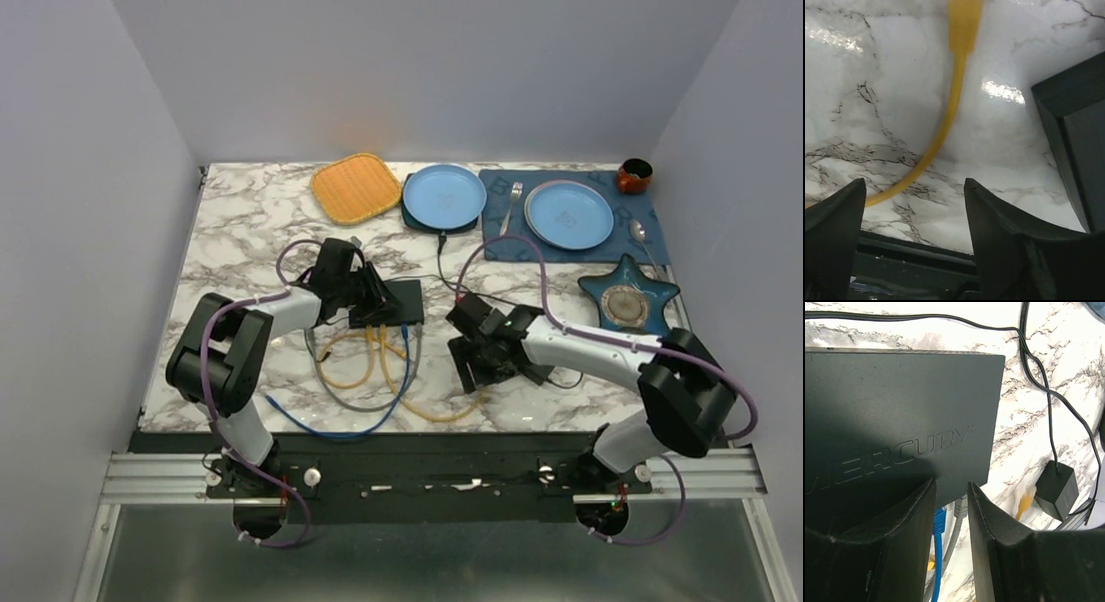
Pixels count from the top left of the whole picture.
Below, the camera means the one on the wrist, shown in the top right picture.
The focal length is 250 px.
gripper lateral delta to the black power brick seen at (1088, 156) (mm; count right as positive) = 81
